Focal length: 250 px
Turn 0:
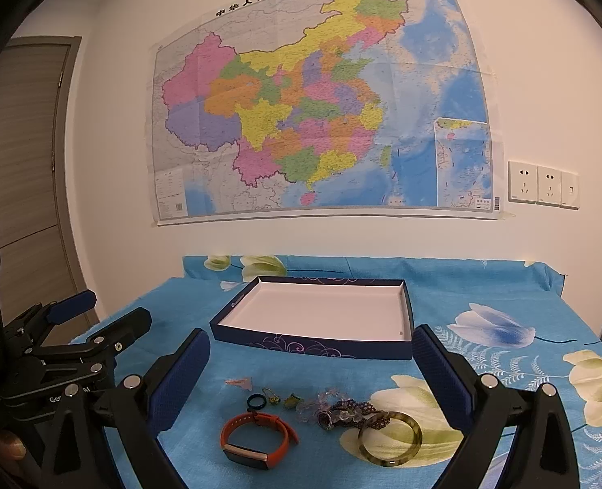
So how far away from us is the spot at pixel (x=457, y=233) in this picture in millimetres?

457

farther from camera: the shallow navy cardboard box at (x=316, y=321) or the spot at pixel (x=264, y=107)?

spot at pixel (x=264, y=107)

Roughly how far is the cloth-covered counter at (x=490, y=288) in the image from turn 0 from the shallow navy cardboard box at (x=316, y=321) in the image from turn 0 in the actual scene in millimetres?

375

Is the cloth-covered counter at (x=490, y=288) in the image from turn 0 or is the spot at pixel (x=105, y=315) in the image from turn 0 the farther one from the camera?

spot at pixel (x=105, y=315) in the image from turn 0

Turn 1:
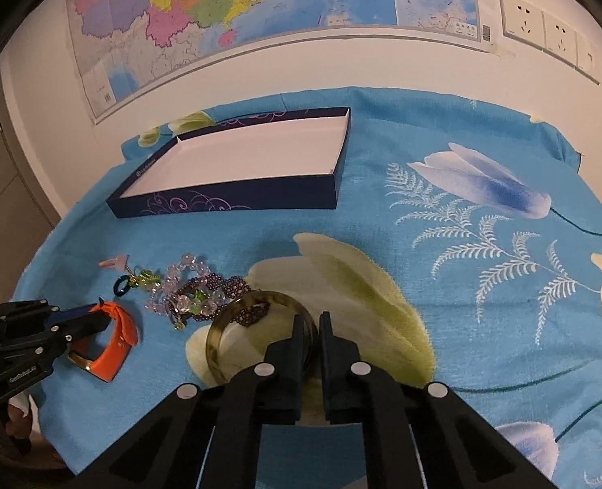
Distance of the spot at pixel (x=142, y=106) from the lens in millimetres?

432

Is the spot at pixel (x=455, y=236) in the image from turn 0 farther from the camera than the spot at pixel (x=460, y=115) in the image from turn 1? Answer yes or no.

Yes.

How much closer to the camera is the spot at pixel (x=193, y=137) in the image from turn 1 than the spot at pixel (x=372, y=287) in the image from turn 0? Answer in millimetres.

80

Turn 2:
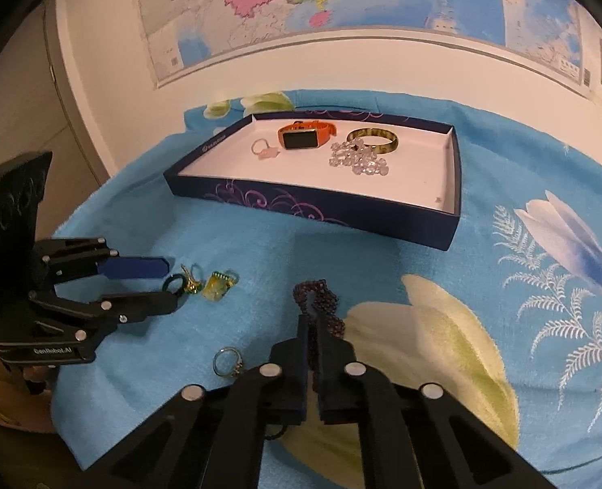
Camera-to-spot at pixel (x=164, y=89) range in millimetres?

515

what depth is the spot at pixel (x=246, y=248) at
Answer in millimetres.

185

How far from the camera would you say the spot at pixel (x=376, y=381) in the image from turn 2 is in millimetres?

67

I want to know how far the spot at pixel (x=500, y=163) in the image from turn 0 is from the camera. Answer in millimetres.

383

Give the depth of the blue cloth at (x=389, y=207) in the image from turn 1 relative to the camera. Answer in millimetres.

186

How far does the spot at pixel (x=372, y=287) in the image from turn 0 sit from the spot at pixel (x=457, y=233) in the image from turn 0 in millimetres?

226

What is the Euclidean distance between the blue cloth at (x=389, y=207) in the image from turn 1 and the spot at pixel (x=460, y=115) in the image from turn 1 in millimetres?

271

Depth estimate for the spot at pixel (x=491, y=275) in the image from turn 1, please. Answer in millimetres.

124

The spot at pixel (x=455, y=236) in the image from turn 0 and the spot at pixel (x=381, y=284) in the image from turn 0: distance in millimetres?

205

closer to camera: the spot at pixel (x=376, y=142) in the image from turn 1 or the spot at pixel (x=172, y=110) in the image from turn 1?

spot at pixel (x=376, y=142) in the image from turn 1

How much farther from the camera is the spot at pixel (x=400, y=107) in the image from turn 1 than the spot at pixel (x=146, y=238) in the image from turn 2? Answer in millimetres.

96

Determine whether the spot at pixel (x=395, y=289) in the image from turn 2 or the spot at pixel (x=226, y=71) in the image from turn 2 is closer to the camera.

spot at pixel (x=395, y=289) in the image from turn 2

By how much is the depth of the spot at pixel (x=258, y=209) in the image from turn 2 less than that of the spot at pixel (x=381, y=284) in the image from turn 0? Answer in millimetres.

229

